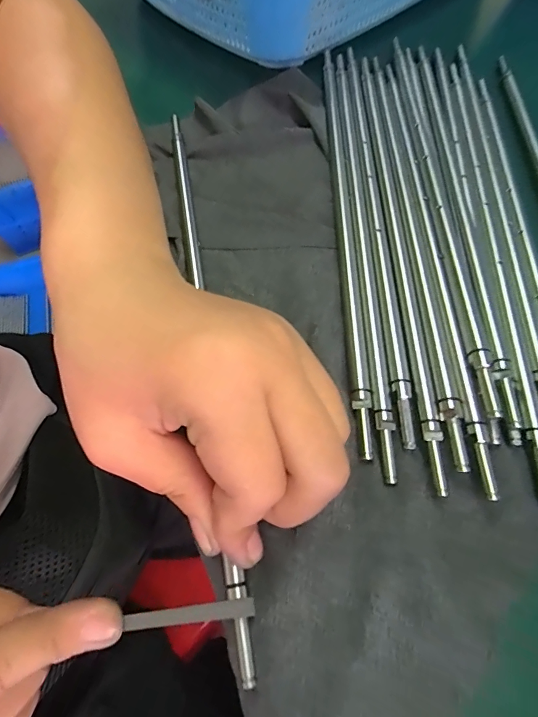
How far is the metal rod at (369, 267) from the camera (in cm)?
20.2
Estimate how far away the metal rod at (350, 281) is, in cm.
20.5
